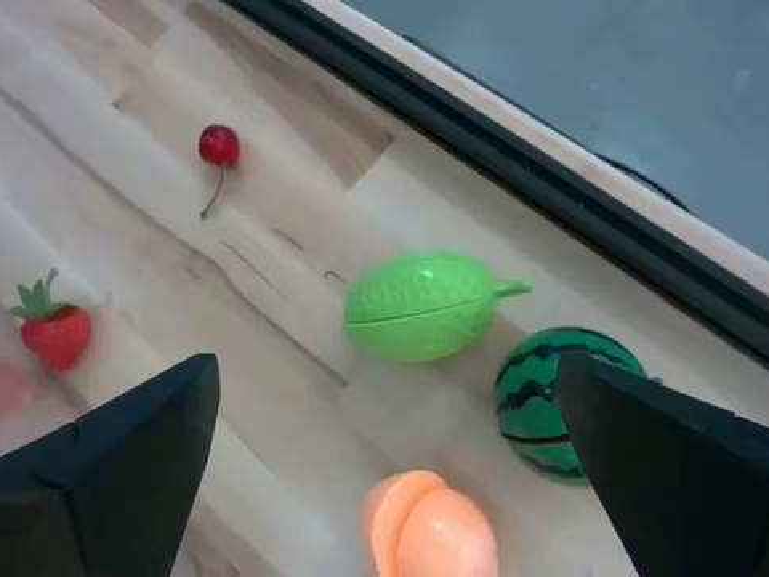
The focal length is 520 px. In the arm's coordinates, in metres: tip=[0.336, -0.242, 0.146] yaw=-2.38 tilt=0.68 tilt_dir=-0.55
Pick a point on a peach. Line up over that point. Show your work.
Peach: pixel (428, 521)
Going straight down, the gripper lands at: (437, 414)
Gap right in the image ≈ -0.003 m
Gap up in the image ≈ -0.043 m
Image right, in the arm's axes = (cos(yaw), sin(yaw)) = (cos(-2.38), sin(-2.38)) = (-0.724, -0.690)
Image up, in the arm's axes = (-sin(yaw), cos(yaw)) = (0.690, -0.724)
Move = gap right × image right + gap up × image up = -0.003 × (-0.724, -0.690) + (-0.043) × (0.690, -0.724) = (-0.027, 0.033) m
Target = tip + move = (0.336, -0.242) + (-0.027, 0.033) = (0.309, -0.209) m
Length of the move = √((-0.027)² + 0.033²) = 0.043 m
Lined up already (within 0.02 m)? 0.043 ≥ 0.02, so no
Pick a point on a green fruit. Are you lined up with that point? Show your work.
Green fruit: pixel (428, 305)
Going straight down, the gripper lands at: (437, 414)
Gap right in the image ≈ 0.000 m
Gap up in the image ≈ 0.042 m
Image right, in the arm's axes = (cos(yaw), sin(yaw)) = (cos(-2.38), sin(-2.38)) = (-0.724, -0.690)
Image up, in the arm's axes = (-sin(yaw), cos(yaw)) = (0.690, -0.724)
Move = gap right × image right + gap up × image up = 0.000 × (-0.724, -0.690) + 0.042 × (0.690, -0.724) = (0.029, -0.030) m
Target = tip + move = (0.336, -0.242) + (0.029, -0.030) = (0.365, -0.272) m
Length of the move = √(0.029² + (-0.030)²) = 0.042 m
Lined up (within 0.02 m)? 0.042 ≥ 0.02, so no
